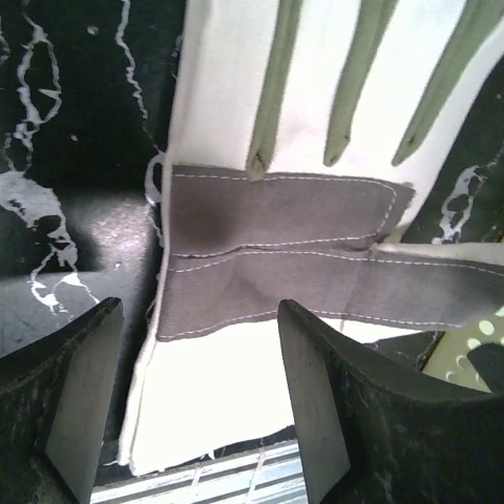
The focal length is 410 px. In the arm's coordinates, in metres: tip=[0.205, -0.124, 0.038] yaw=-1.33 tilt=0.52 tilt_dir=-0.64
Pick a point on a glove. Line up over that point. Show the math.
Glove: pixel (288, 91)
Where the gripper would land: (186, 288)
Offset right in the picture: about 0.041 m
Offset up in the picture: about 0.068 m
Picture right, in the arm's axes = (cos(yaw), sin(yaw)) = (cos(-1.33), sin(-1.33)) = (0.238, -0.971)
Picture up, in the arm's axes = (-sin(yaw), cos(yaw)) = (0.971, 0.238)
Move = offset right * picture right + offset up * picture up = 0.041 * (0.238, -0.971) + 0.068 * (0.971, 0.238) = (0.076, -0.024) m
New position = tip + move = (0.205, -0.124) + (0.076, -0.024) = (0.281, -0.148) m
Length of the move = sqrt(0.076^2 + (-0.024)^2) = 0.080 m
Lined up already (within 0.02 m)? 0.080 >= 0.02, so no
